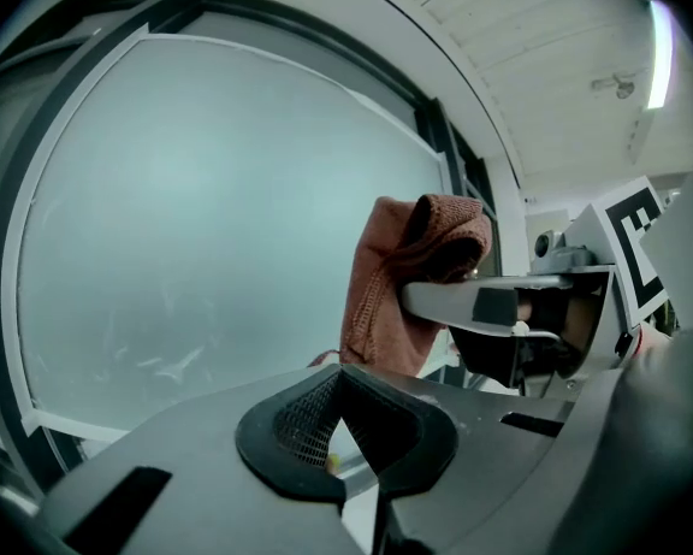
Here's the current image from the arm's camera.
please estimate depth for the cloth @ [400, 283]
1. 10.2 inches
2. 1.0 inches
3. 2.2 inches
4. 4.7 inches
4.
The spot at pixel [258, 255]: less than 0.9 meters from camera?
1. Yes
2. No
1.
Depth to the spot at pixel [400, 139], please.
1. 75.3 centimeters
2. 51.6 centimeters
1.
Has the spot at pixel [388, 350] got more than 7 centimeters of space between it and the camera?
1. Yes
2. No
1.
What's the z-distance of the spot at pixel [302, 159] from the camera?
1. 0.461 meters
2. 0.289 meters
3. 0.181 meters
1.
